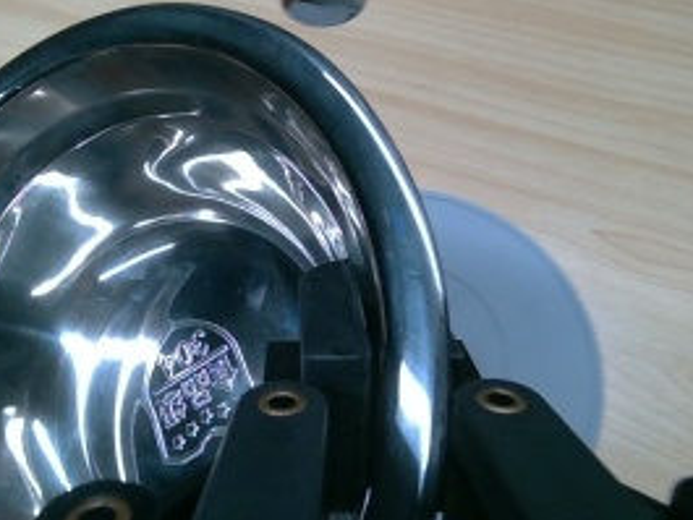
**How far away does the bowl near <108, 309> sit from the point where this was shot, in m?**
Maybe 0.166 m.

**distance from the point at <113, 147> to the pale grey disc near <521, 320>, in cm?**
Around 17.2 cm, point to point.

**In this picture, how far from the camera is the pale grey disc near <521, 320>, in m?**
0.242 m.

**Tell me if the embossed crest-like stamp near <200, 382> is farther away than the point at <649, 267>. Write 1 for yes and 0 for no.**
0

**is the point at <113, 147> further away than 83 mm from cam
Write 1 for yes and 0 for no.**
1

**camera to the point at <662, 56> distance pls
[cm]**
31.3 cm or so.

